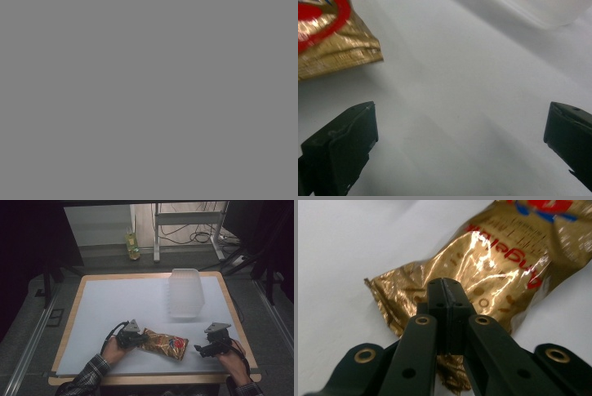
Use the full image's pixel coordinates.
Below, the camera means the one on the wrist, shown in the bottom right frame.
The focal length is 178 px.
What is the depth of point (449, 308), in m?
0.078
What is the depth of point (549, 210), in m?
0.141
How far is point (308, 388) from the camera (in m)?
0.102
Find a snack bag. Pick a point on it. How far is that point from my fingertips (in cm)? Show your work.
Where the fingertips would meet: pixel (446, 301), depth: about 11.2 cm
Snack bag: pixel (486, 269), depth: about 11.3 cm
Forward = object depth - fingertip depth = 11.3 - 11.2 = 0.1 cm
Right of the fingertips: about 2.6 cm
Down from the fingertips: about -2.1 cm
Total distance = sqrt(forward^2 + right^2 + down^2) = sqrt(0.1^2 + 2.6^2 + (-2.1)^2) = 3.3 cm
